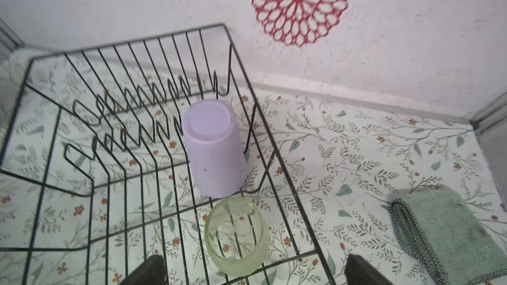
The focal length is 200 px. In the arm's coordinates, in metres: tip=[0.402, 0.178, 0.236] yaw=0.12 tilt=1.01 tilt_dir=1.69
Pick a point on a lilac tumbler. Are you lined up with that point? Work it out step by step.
Lilac tumbler: at (210, 126)
Spot straight below the gripper: (256, 277)
Gap right in the picture ≈ -0.048 m
Gap up in the picture ≈ 0.132 m
Picture right, in the arm's axes = (cos(yaw), sin(yaw)) = (cos(0.12), sin(0.12)) = (0.993, 0.120)
Picture up, in the arm's axes = (-sin(yaw), cos(yaw)) = (-0.120, 0.993)
Move = gap right × picture right + gap up × picture up = -0.048 × (0.993, 0.120) + 0.132 × (-0.120, 0.993) = (-0.064, 0.125) m
New position = tip + move = (0.402, 0.178) + (-0.064, 0.125) = (0.338, 0.303) m
Distance to move = √((-0.064)² + 0.125²) = 0.140 m
Lined up (within 0.02 m)? 0.140 ≥ 0.02, so no
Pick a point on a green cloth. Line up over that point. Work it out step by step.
Green cloth: at (443, 236)
Spot straight below the gripper: (256, 277)
Gap right in the picture ≈ 0.288 m
Gap up in the picture ≈ 0.046 m
Picture right, in the arm's axes = (cos(yaw), sin(yaw)) = (cos(0.12), sin(0.12)) = (0.993, 0.120)
Picture up, in the arm's axes = (-sin(yaw), cos(yaw)) = (-0.120, 0.993)
Move = gap right × picture right + gap up × picture up = 0.288 × (0.993, 0.120) + 0.046 × (-0.120, 0.993) = (0.280, 0.080) m
New position = tip + move = (0.402, 0.178) + (0.280, 0.080) = (0.682, 0.258) m
Distance to move = √(0.280² + 0.080²) = 0.291 m
Already lined up (within 0.02 m)? 0.291 ≥ 0.02, so no
